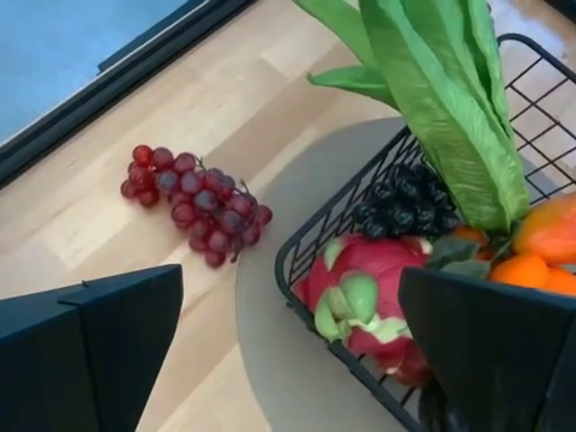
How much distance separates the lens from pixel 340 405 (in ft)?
1.067

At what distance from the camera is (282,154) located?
390mm

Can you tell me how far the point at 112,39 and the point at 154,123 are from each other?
1.115 metres

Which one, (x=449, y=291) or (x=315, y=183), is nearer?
(x=449, y=291)

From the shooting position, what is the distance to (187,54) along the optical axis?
15.90 inches

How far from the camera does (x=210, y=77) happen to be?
1.316ft

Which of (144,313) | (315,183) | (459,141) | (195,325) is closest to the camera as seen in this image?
(144,313)

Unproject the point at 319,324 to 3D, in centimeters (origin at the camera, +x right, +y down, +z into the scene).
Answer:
(1.6, 5.7, 20.6)

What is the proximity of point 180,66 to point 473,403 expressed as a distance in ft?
1.313

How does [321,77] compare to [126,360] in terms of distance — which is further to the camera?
[321,77]

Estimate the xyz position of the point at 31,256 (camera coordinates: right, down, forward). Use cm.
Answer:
(-21.8, 3.4, 31.2)

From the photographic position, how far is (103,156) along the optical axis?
353mm

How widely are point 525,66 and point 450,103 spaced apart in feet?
1.194

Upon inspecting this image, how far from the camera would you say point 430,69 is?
0.186 m

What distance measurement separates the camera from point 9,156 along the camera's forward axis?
12.53 inches

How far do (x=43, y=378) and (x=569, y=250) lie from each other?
0.356 meters

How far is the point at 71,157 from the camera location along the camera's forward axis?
0.346 metres

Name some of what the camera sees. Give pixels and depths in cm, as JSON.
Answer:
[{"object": "pink dragon fruit", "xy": [365, 301], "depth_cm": 22.4}]
